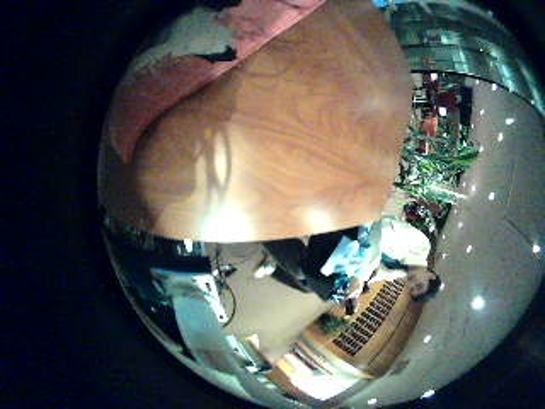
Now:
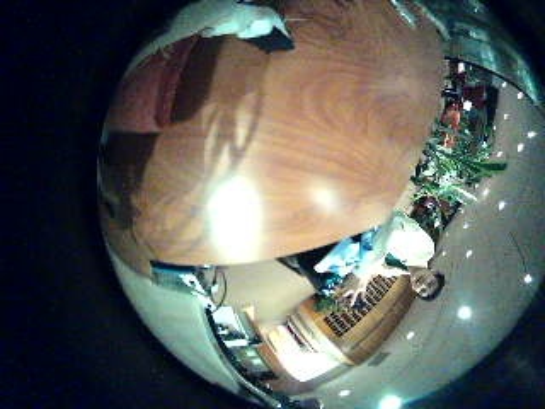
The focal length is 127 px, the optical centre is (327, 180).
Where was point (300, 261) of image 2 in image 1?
[305, 271]
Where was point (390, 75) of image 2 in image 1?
[367, 100]
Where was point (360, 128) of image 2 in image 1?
[351, 135]
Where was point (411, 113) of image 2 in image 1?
[384, 124]
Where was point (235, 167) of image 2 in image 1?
[288, 152]
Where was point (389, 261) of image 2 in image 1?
[387, 263]
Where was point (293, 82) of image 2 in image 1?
[318, 108]
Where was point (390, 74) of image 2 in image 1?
[367, 99]
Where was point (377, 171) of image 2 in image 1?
[365, 166]
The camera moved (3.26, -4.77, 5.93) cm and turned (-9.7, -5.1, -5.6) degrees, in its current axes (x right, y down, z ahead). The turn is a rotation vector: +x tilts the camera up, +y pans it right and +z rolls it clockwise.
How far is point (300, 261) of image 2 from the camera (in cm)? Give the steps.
In image 1: (305, 271)
Lens distortion: too large to triangulate
Depth ≈ 47.6 cm
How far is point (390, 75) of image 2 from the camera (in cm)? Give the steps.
In image 1: (367, 100)
Lens distortion: too large to triangulate
Depth ≈ 11.1 cm
